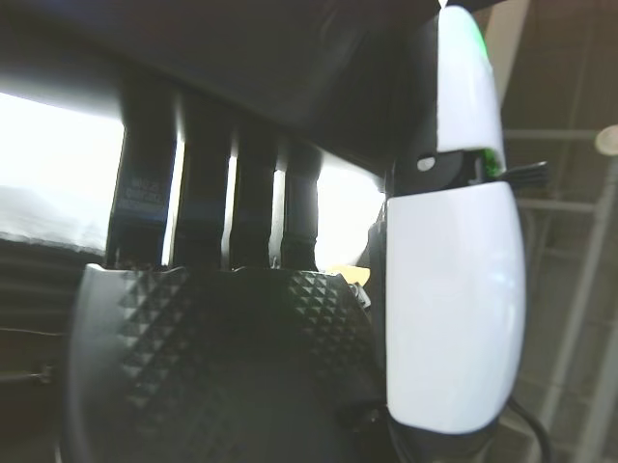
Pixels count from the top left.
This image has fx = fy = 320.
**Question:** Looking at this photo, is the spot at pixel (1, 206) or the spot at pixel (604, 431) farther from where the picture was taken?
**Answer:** spot at pixel (604, 431)

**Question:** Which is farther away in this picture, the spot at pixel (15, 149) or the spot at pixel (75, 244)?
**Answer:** spot at pixel (75, 244)

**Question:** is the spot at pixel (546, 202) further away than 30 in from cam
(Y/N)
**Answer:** Y

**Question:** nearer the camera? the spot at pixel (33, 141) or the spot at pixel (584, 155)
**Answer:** spot at pixel (33, 141)

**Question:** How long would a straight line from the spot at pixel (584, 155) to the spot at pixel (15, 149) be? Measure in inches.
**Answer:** 94.8

